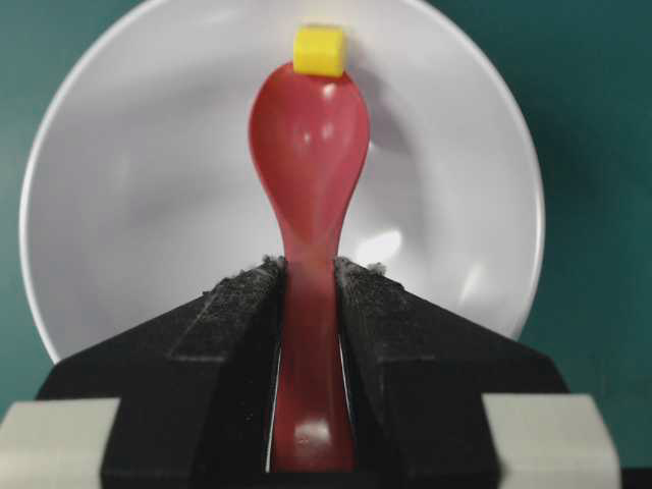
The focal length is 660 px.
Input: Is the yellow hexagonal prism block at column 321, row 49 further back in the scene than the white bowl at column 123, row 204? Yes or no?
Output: No
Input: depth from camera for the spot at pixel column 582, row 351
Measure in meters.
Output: Approximately 0.248 meters
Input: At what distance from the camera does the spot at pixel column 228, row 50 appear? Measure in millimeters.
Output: Approximately 216 millimeters
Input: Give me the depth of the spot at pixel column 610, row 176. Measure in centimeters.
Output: Approximately 25.1 centimeters
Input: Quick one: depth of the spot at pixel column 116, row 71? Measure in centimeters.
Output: Approximately 20.5 centimeters
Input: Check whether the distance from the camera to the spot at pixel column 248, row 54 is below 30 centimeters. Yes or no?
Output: Yes
